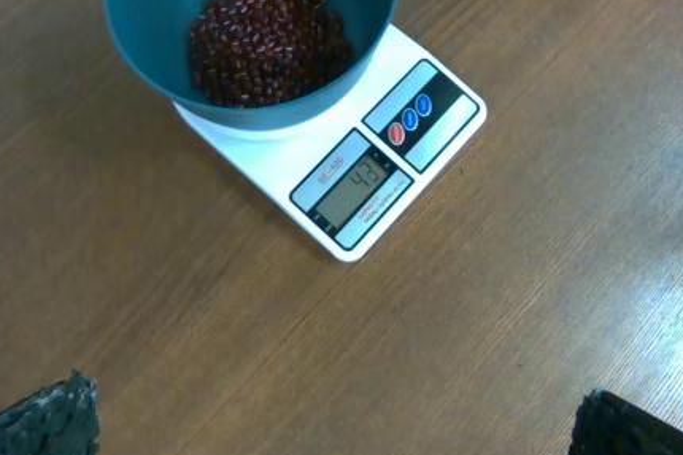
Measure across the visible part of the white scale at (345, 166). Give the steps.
Physical size ≈ 15.2 cm
Edges: (263, 190), (403, 34)
Apparent size = √((403 − 263)² + (190 − 34)²) = 210 px
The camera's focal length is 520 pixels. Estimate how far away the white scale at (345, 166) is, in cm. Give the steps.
Distance from the camera = focal length × physical size / apparent size = 520 × 15.2 / 210 = 37.6 cm
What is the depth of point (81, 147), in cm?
38.1
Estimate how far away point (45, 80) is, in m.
0.395
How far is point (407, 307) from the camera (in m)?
0.346
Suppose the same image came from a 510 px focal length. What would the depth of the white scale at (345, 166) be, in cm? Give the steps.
Distance from the camera = focal length × physical size / apparent size = 510 × 15.2 / 210 = 36.9 cm
